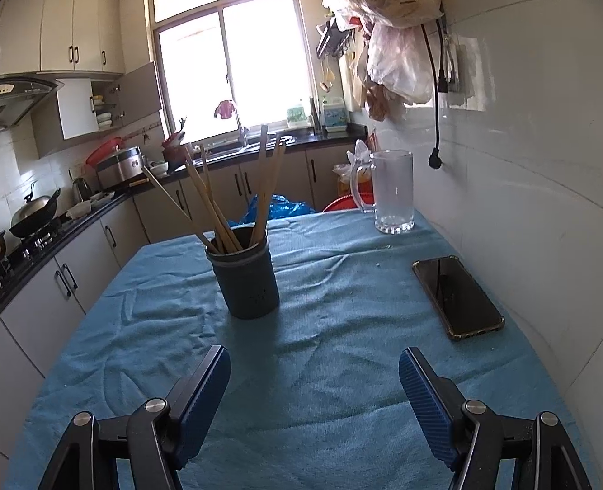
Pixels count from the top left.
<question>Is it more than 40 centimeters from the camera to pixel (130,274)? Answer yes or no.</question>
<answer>Yes.</answer>
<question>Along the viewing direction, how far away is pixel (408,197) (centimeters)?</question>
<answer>49.9 centimeters.</answer>
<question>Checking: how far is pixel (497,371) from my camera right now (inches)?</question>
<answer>8.5 inches.</answer>
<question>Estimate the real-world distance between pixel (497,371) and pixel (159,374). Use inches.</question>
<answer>15.6 inches.</answer>
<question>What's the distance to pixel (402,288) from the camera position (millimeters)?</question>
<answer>370 millimeters.</answer>
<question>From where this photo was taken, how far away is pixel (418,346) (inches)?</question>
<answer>10.8 inches.</answer>
